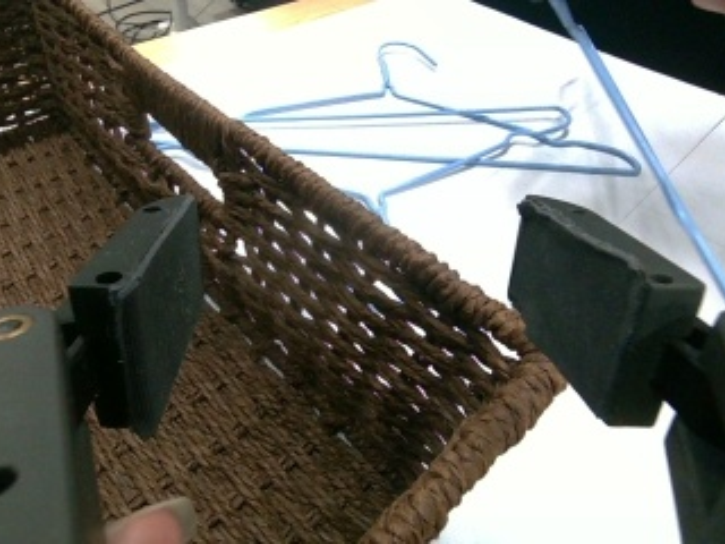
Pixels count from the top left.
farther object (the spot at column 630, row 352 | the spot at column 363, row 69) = the spot at column 363, row 69
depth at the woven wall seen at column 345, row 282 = 175 millimeters
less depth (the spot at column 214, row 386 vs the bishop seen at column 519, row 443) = not in this picture
